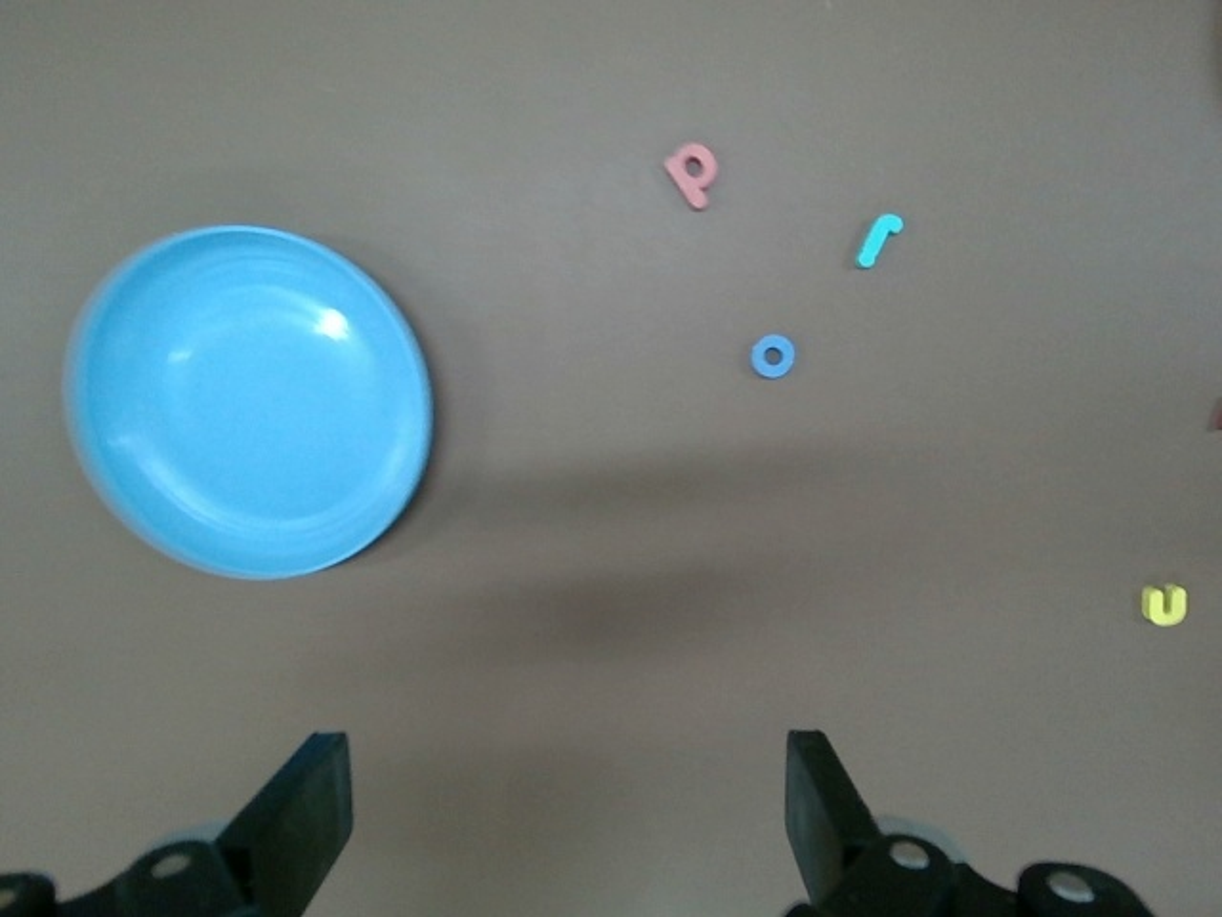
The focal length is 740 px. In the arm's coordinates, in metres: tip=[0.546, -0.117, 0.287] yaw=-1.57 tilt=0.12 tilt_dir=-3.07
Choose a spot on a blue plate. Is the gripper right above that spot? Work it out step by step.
Blue plate: pixel (249, 402)
Going straight down, the gripper lands at: (595, 469)
Error right in the image: about -0.201 m
Error up in the image: about 0.046 m
Image right, in the arm's axes = (cos(yaw), sin(yaw)) = (cos(-1.57), sin(-1.57)) = (0.001, -1.000)
Image up, in the arm's axes = (-sin(yaw), cos(yaw)) = (1.000, 0.001)
Move = error right * image right + error up * image up = -0.201 * (0.001, -1.000) + 0.046 * (1.000, 0.001) = (0.046, 0.201) m
New position = tip + move = (0.546, -0.117) + (0.046, 0.201) = (0.592, 0.084) m
Length of the move = sqrt(0.046^2 + 0.201^2) = 0.206 m
Lined up (within 0.02 m)? 0.206 >= 0.02, so no
